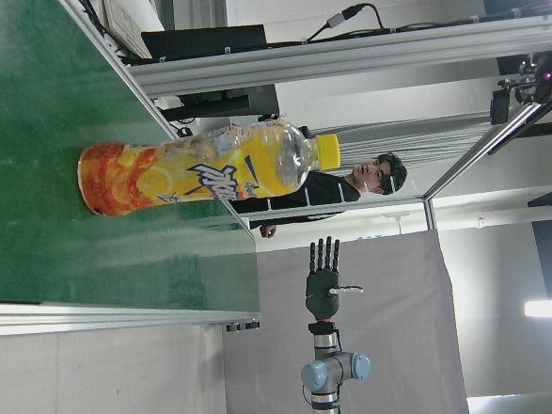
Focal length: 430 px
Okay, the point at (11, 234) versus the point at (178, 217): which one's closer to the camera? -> The point at (11, 234)
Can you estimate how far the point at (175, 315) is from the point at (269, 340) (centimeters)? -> About 125.0 centimeters
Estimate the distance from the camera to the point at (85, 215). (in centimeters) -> About 36.5 centimeters
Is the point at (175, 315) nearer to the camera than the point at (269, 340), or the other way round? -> The point at (175, 315)
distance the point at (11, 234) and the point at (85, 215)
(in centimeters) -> About 9.6 centimeters
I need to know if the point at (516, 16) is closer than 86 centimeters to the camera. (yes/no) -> Yes
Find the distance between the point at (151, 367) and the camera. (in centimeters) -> About 101.0 centimeters
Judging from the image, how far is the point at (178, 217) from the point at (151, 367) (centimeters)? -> About 52.9 centimeters
